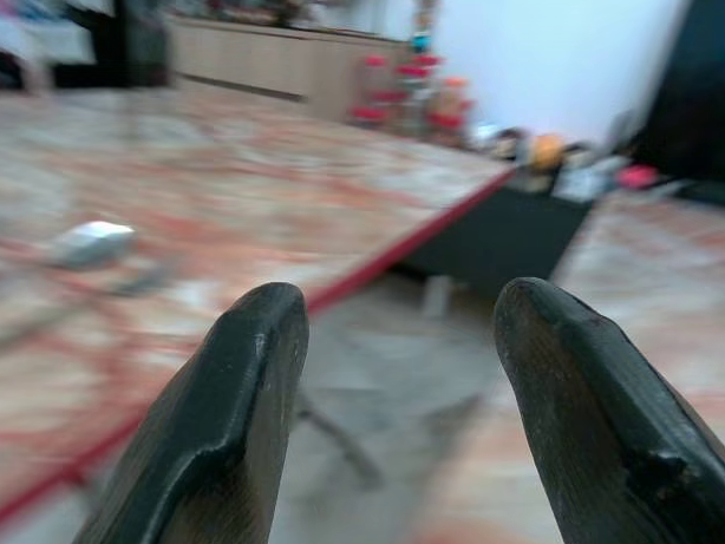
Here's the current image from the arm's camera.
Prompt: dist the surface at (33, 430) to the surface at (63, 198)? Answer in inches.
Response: 11.5 inches

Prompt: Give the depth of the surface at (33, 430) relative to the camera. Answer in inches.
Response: 8.1 inches

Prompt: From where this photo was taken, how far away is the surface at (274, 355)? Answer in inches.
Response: 2.8 inches

